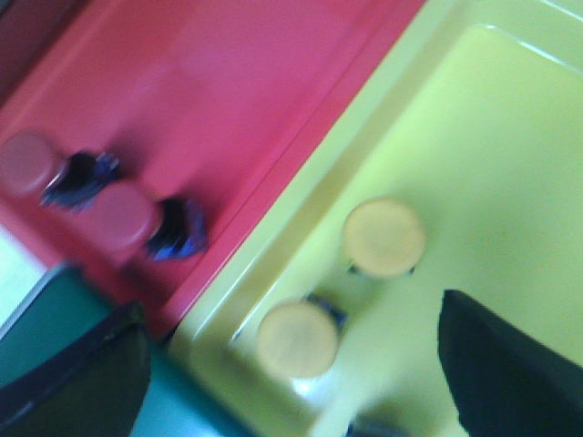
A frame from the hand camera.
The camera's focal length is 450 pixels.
Question: Is the red tray at <213, 96> inside 600 millimetres of the manipulator's finger tips?
1: No 2: Yes
Answer: 2

Question: Is the yellow button at <383, 234> inside 230 millimetres of the manipulator's finger tips?
1: No 2: Yes
Answer: 2

Question: Is the yellow tray at <462, 129> inside 500 millimetres of the manipulator's finger tips?
1: No 2: Yes
Answer: 2

